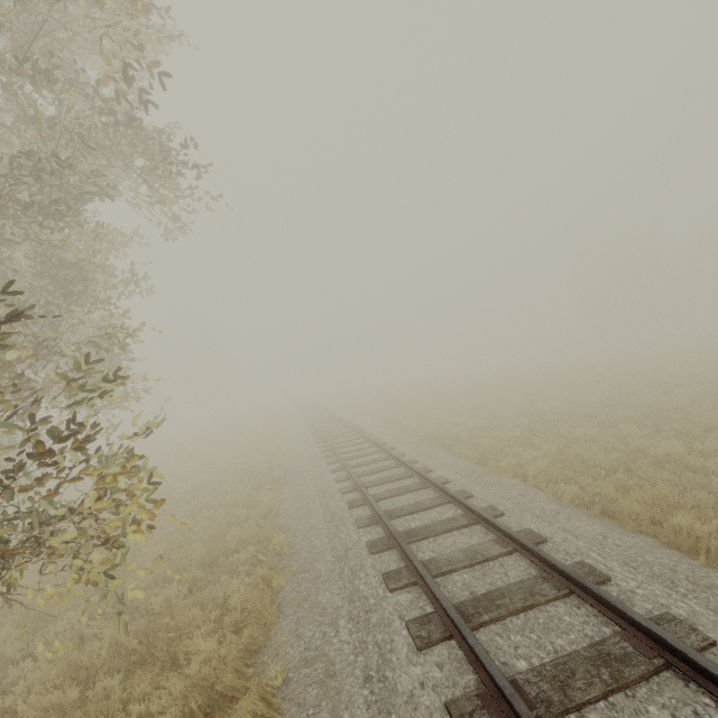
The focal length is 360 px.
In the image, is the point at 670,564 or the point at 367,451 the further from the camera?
the point at 367,451

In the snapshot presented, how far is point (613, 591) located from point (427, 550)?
2.48 metres

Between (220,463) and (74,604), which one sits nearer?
(74,604)

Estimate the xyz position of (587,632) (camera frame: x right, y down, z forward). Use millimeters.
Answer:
(2330, 2788, 3664)

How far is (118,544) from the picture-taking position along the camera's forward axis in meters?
4.04

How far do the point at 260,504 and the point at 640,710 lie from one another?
9.71 metres

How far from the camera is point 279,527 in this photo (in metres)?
8.62

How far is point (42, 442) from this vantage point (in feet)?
10.2

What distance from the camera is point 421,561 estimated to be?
5.38 metres

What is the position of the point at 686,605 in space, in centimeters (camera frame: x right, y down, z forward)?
(348, 262, 382)

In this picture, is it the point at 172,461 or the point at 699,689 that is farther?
the point at 172,461

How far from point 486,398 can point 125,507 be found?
844 inches

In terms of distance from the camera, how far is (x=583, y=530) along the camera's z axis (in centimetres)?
579

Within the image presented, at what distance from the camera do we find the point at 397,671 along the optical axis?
365 cm

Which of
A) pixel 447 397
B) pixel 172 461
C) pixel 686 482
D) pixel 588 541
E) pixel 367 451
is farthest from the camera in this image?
pixel 447 397

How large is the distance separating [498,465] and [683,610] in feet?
18.9

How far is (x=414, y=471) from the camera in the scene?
9.50 m

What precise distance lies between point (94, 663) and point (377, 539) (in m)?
4.31

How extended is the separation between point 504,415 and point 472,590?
1322cm

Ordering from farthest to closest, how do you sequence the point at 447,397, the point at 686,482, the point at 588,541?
the point at 447,397
the point at 686,482
the point at 588,541

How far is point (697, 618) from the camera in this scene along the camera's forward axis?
360 cm
